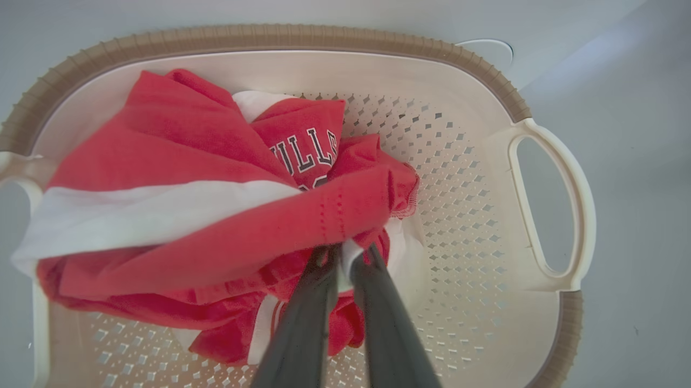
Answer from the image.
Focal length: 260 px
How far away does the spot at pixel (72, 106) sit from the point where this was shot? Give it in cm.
Roughly 13.8 centimetres.
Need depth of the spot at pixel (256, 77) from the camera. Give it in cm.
Roughly 16.7 centimetres.
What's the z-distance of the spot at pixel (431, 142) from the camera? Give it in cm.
Roughly 21.1 centimetres.
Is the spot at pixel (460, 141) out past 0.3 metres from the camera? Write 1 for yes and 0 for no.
0
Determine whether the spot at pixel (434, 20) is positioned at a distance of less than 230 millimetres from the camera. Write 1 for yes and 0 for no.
1
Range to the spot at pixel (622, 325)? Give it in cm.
Roughly 36.7 centimetres.
